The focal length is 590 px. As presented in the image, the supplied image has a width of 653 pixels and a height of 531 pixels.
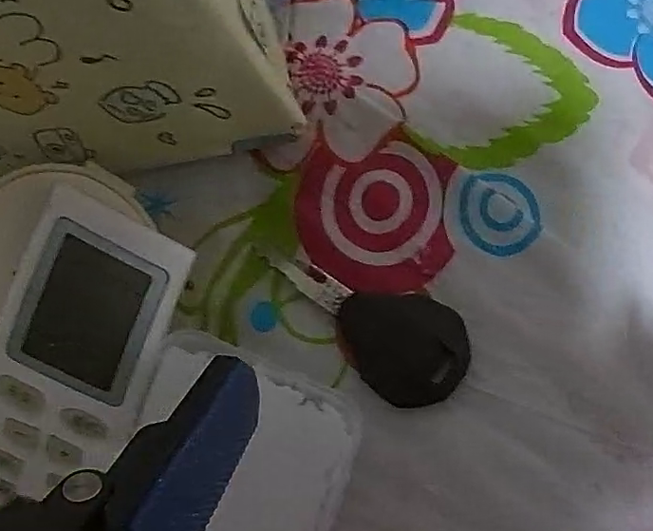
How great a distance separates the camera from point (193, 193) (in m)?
0.195

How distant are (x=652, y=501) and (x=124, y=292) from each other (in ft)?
0.515

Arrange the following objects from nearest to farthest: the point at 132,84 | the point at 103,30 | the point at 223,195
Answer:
the point at 103,30 → the point at 132,84 → the point at 223,195

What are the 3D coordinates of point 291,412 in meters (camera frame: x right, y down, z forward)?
(-0.010, 0.036, 0.142)

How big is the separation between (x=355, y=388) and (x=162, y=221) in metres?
0.085

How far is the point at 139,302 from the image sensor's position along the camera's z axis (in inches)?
6.06

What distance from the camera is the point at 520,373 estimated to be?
15.7cm

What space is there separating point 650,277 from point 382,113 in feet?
0.332

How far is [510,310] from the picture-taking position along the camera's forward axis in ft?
0.533

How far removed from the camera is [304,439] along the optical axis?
13.9 cm

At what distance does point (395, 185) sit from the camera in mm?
180

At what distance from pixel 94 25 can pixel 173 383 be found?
89 mm

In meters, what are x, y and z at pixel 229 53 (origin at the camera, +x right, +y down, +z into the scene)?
(-0.025, -0.050, 0.135)

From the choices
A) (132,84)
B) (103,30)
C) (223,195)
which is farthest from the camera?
(223,195)

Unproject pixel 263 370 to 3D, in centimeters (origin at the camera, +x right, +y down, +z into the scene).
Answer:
(-1.9, 3.1, 16.9)

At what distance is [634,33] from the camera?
0.178 metres

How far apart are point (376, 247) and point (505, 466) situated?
0.245 feet

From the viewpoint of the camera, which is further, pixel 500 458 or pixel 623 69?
pixel 623 69

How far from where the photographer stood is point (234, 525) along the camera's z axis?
0.134m

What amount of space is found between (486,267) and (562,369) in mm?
37

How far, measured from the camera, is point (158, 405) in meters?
0.149

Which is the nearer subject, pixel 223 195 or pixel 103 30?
pixel 103 30

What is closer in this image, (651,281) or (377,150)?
(651,281)
